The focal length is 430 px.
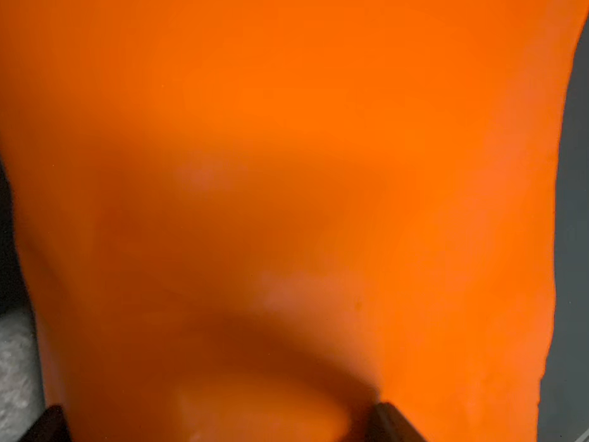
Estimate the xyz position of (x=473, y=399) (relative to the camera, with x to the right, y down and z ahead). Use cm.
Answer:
(4.4, 4.2, 12.2)

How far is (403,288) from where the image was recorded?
0.297 feet

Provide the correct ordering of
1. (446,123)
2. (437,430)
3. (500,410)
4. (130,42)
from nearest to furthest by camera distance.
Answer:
(130,42) < (446,123) < (437,430) < (500,410)

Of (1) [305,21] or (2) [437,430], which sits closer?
(1) [305,21]

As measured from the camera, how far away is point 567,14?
95 millimetres

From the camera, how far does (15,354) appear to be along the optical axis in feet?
0.369

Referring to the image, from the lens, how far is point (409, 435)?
0.089 m

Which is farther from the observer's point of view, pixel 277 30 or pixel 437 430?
pixel 437 430

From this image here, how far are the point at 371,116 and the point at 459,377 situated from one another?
0.074 meters

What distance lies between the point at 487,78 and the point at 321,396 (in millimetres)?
61

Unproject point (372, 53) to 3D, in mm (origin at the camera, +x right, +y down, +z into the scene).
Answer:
(11, -23, 64)

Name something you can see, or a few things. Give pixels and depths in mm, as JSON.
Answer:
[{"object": "paper", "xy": [273, 88], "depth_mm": 57}]

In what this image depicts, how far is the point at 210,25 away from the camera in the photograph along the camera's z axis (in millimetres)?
50

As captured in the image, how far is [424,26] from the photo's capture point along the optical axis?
68 millimetres

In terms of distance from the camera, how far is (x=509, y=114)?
9.2cm

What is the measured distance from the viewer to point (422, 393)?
10.4 centimetres

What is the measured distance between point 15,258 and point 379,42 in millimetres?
106
